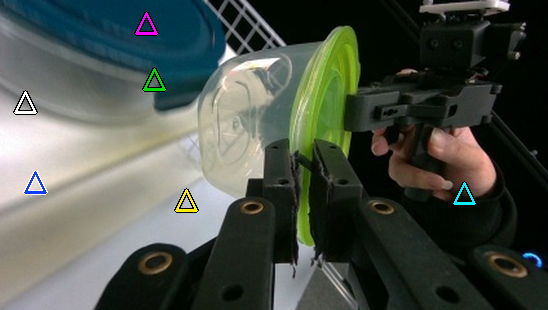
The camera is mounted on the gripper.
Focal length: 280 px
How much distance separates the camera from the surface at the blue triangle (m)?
0.301
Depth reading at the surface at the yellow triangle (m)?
0.425
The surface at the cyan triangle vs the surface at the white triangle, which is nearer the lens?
surface at the cyan triangle
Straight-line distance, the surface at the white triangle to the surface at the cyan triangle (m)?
0.507
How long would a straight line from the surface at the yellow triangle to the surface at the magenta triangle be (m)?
0.309
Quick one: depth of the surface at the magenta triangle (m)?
0.157
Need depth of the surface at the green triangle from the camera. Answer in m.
0.139
